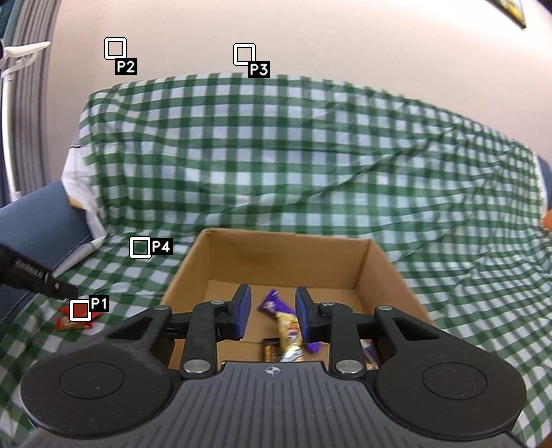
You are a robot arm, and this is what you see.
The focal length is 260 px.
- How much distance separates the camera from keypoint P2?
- 586 millimeters
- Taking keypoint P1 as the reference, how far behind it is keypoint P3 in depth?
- 300 millimeters
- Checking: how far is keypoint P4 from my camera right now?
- 542 millimeters
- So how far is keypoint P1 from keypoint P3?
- 757 millimeters
